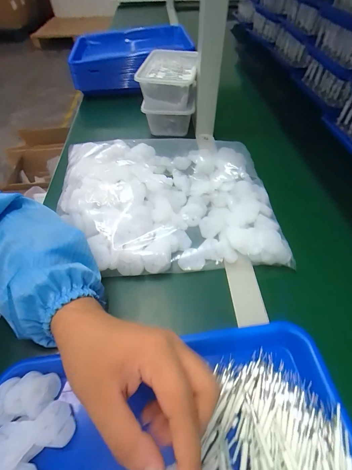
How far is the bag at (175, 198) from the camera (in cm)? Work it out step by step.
Opposite edges: (56, 210), (269, 200)
True size ≈ 35.8 cm
Size in pixels = √((269 - 56)² + (210 - 200)²) = 213 px
Focal length ≈ 240 px
Depth = focal length × true size / size in pixels = 240 × 35.8 / 213 = 40.3 cm
